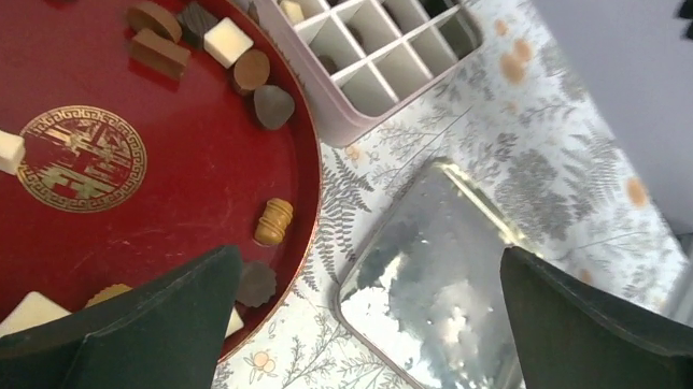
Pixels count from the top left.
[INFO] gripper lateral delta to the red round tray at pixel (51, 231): 18.7 centimetres left
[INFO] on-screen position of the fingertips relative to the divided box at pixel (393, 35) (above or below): Below
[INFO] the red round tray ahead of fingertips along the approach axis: 7.2 centimetres
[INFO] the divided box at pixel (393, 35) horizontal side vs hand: Right
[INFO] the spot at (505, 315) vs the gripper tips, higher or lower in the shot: Lower
